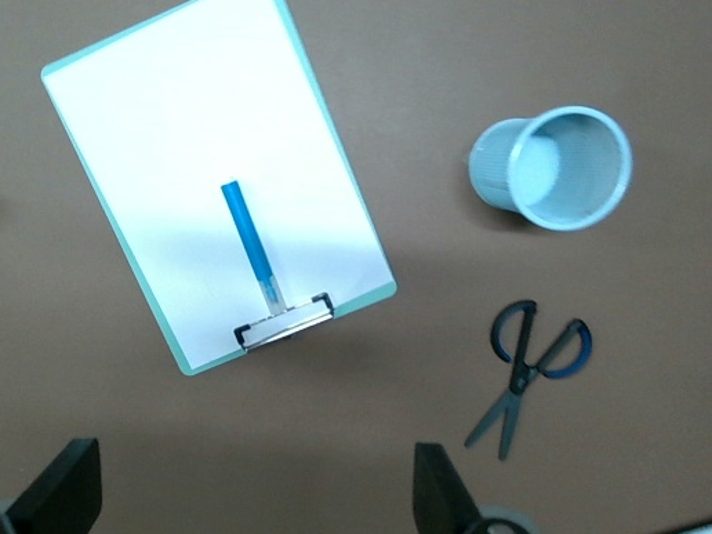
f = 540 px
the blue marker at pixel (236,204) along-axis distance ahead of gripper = 32 cm
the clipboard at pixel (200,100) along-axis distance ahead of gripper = 33 cm
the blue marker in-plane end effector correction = Left: 4 cm, up: 7 cm
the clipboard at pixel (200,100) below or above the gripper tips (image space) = Above
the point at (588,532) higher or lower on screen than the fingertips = Lower
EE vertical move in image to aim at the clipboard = Up
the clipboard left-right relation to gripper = Left
